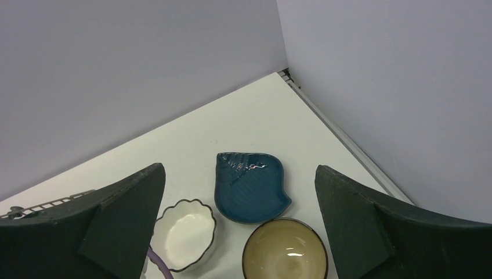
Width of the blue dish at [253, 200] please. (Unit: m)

0.147 meters

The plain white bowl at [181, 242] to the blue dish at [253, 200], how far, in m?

0.169 meters

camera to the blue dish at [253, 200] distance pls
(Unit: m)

0.515 meters

